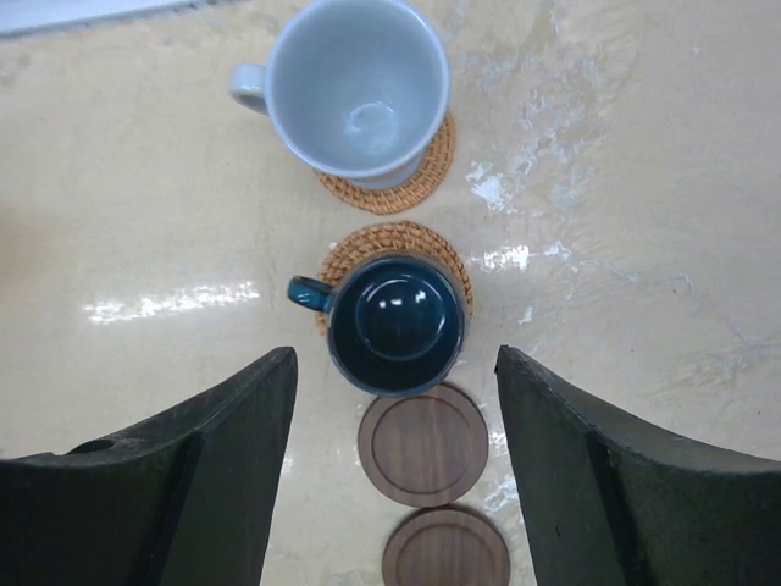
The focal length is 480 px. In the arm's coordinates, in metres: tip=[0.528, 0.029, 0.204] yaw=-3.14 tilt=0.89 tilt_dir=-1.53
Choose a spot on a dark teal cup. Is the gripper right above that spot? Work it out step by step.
Dark teal cup: at (397, 314)
Going straight down, the gripper lands at: (409, 332)
Offset right in the image ≈ -0.008 m
Offset up in the image ≈ 0.012 m
Image right, in the arm's axes = (cos(yaw), sin(yaw)) = (cos(-3.14), sin(-3.14)) = (-1.000, -0.002)
Image up, in the arm's axes = (-sin(yaw), cos(yaw)) = (0.002, -1.000)
Move = offset right × image right + offset up × image up = -0.008 × (-1.000, -0.002) + 0.012 × (0.002, -1.000) = (0.008, -0.012) m
Target = tip + move = (0.528, 0.029) + (0.008, -0.012) = (0.536, 0.017) m
Length of the move = √(0.008² + (-0.012)²) = 0.014 m
Lined up (within 0.02 m)? 0.014 < 0.02, so yes
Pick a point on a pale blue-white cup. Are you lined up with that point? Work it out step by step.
Pale blue-white cup: at (350, 88)
Going straight down, the gripper lands at: (409, 332)
Offset right in the image ≈ -0.033 m
Offset up in the image ≈ 0.141 m
Image right, in the arm's axes = (cos(yaw), sin(yaw)) = (cos(-3.14), sin(-3.14)) = (-1.000, -0.002)
Image up, in the arm's axes = (-sin(yaw), cos(yaw)) = (0.002, -1.000)
Move = offset right × image right + offset up × image up = -0.033 × (-1.000, -0.002) + 0.141 × (0.002, -1.000) = (0.033, -0.141) m
Target = tip + move = (0.528, 0.029) + (0.033, -0.141) = (0.561, -0.112) m
Length of the move = √(0.033² + (-0.141)²) = 0.145 m
Lined up (within 0.02 m)? 0.145 ≥ 0.02, so no
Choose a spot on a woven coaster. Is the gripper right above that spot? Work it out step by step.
Woven coaster: at (383, 202)
Going straight down, the gripper lands at: (409, 332)
Offset right in the image ≈ -0.018 m
Offset up in the image ≈ 0.087 m
Image right, in the arm's axes = (cos(yaw), sin(yaw)) = (cos(-3.14), sin(-3.14)) = (-1.000, -0.002)
Image up, in the arm's axes = (-sin(yaw), cos(yaw)) = (0.002, -1.000)
Move = offset right × image right + offset up × image up = -0.018 × (-1.000, -0.002) + 0.087 × (0.002, -1.000) = (0.018, -0.087) m
Target = tip + move = (0.528, 0.029) + (0.018, -0.087) = (0.546, -0.058) m
Length of the move = √(0.018² + (-0.087)²) = 0.089 m
Lined up (within 0.02 m)? 0.089 ≥ 0.02, so no
